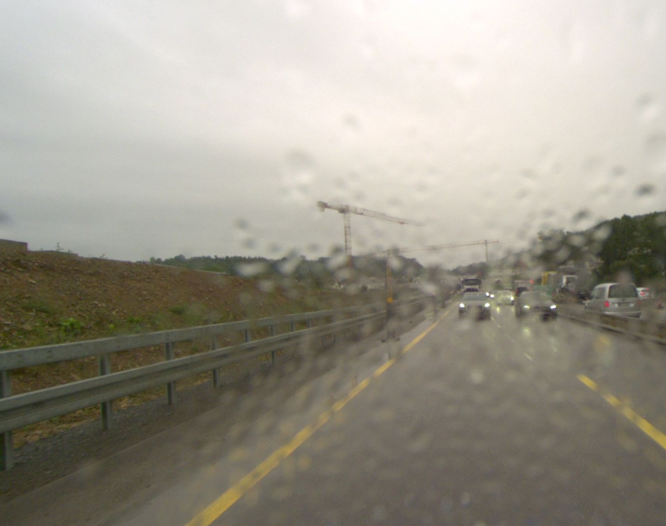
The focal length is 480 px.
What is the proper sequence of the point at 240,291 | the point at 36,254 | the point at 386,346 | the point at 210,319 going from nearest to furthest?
1. the point at 386,346
2. the point at 36,254
3. the point at 210,319
4. the point at 240,291

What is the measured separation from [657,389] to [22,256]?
18.7 metres

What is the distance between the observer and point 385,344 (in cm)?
1569

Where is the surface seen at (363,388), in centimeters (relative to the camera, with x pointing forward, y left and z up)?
(869, -61, -224)

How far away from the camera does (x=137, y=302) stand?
19586 millimetres

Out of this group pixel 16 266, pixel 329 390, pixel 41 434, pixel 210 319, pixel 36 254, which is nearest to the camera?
pixel 41 434

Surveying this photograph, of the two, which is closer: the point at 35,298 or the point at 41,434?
the point at 41,434

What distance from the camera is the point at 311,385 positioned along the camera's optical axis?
31.0ft

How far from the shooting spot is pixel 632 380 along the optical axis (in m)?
7.40

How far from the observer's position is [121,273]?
21766mm

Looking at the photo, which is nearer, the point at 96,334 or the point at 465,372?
the point at 465,372

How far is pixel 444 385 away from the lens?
8.28m

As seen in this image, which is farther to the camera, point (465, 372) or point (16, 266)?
point (16, 266)

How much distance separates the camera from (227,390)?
9.97 meters

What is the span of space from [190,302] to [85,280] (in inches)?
162

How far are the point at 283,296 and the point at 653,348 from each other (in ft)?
81.9

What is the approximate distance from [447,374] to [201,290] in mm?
17046

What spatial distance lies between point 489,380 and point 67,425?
602 centimetres

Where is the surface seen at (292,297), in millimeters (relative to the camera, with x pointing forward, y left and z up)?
(34188, 2238, -2357)

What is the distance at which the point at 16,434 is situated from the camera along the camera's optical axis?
5.34 m

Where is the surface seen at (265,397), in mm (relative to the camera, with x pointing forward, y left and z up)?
(8721, 1030, -2312)

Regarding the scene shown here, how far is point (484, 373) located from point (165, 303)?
14870 millimetres

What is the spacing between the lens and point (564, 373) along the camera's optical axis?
27.9 feet
